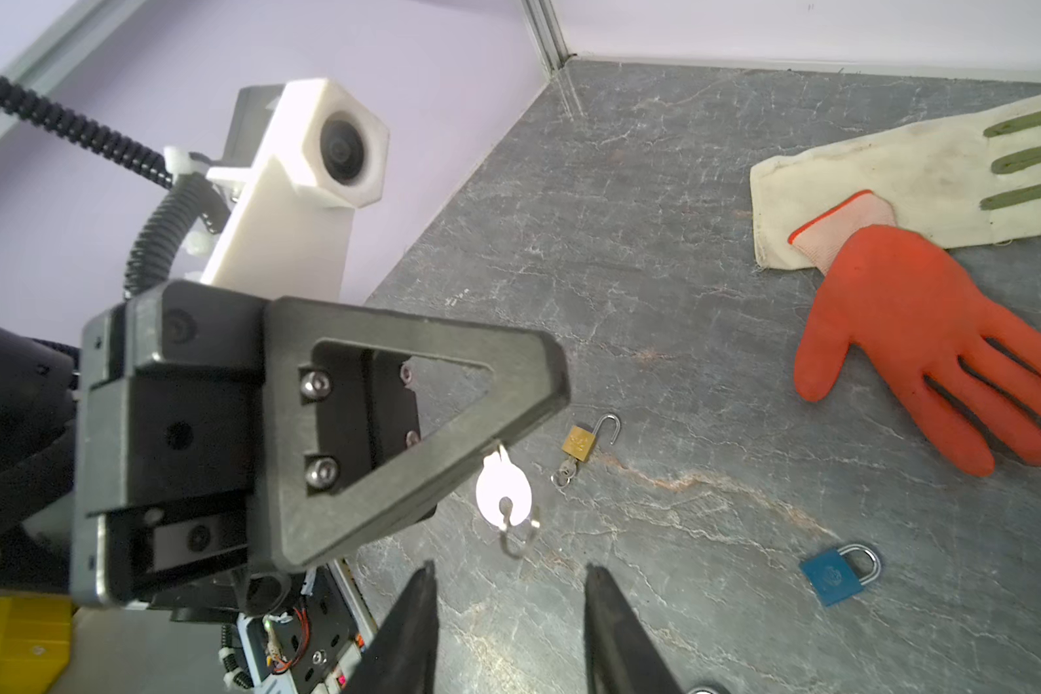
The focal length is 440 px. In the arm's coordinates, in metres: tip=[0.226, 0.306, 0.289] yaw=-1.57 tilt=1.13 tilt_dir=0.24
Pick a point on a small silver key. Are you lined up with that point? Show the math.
Small silver key: pixel (504, 491)
Going straight down, the gripper lands at: (690, 642)
Gap right in the image ≈ -0.001 m
Gap up in the image ≈ 0.021 m
Image right, in the arm's axes = (cos(yaw), sin(yaw)) = (cos(-1.57), sin(-1.57)) = (0.001, -1.000)
Image up, in the arm's axes = (-sin(yaw), cos(yaw)) = (1.000, 0.001)
Move = gap right × image right + gap up × image up = -0.001 × (0.001, -1.000) + 0.021 × (1.000, 0.001) = (0.021, 0.001) m
New position = tip + move = (0.226, 0.306) + (0.021, 0.001) = (0.247, 0.307) m
Length of the move = √(0.021² + 0.001²) = 0.021 m
Lined up (within 0.02 m)? 0.021 ≥ 0.02, so no
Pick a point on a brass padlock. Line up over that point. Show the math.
Brass padlock: pixel (586, 442)
Going straight down, the gripper lands at: (690, 642)
Gap right in the image ≈ -0.055 m
Gap up in the image ≈ 0.142 m
Image right, in the arm's axes = (cos(yaw), sin(yaw)) = (cos(-1.57), sin(-1.57)) = (0.001, -1.000)
Image up, in the arm's axes = (-sin(yaw), cos(yaw)) = (1.000, 0.001)
Move = gap right × image right + gap up × image up = -0.055 × (0.001, -1.000) + 0.142 × (1.000, 0.001) = (0.142, 0.055) m
New position = tip + move = (0.226, 0.306) + (0.142, 0.055) = (0.368, 0.361) m
Length of the move = √(0.142² + 0.055²) = 0.152 m
Lined up to begin with (within 0.02 m)? 0.152 ≥ 0.02, so no
